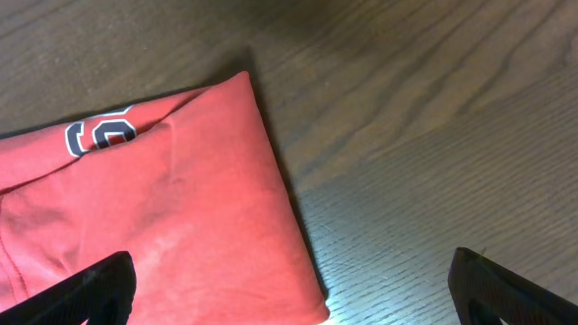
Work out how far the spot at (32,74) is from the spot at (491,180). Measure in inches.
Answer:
approximately 13.2 inches
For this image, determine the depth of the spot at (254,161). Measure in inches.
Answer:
approximately 7.6 inches
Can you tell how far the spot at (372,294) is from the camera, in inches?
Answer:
approximately 9.2 inches
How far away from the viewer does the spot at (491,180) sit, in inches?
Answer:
approximately 8.6 inches
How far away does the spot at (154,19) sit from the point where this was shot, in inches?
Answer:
approximately 8.6 inches
